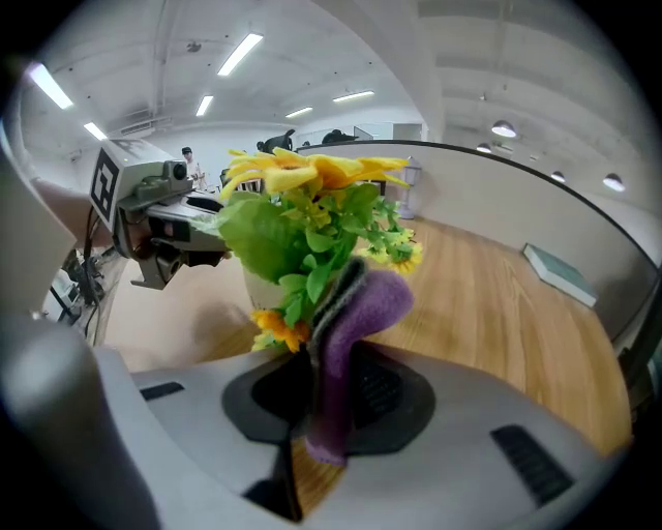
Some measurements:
Q1. What's the z-distance of the cloth at pixel (x=345, y=320) from the camera? [mm] Digits only.
A1. 85

Q2. Does the surface at (x=290, y=298) lie beyond 50 millimetres of the camera? Yes or no?
A2. Yes

Q3. How far does the camera sit from the surface at (x=339, y=342)? [mm] Digits only.
A3. 84

